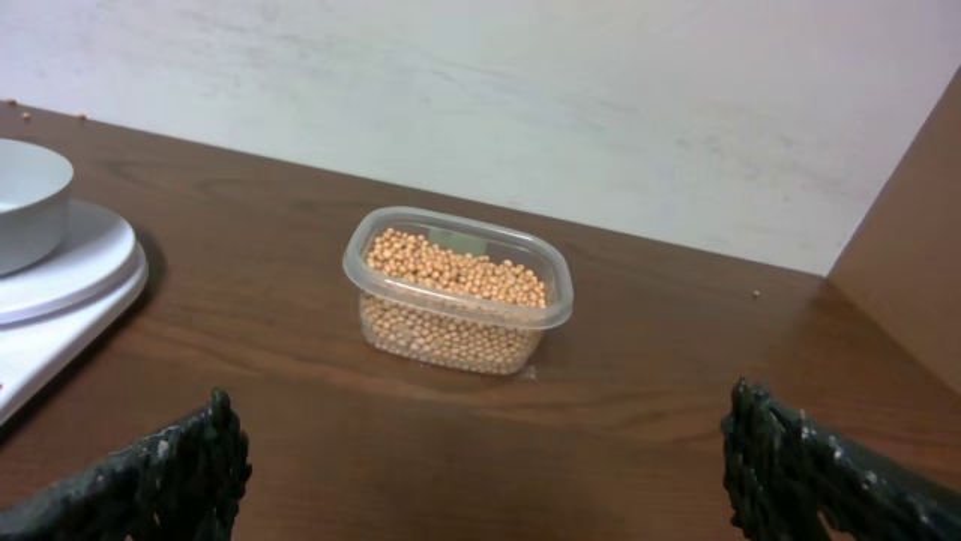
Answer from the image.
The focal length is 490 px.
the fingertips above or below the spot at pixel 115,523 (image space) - above
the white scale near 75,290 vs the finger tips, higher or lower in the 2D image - higher
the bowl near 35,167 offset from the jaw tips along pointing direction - 228mm
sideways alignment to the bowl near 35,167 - 278mm left
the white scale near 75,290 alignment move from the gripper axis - 232mm left, 57mm down
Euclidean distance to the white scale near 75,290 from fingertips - 296mm
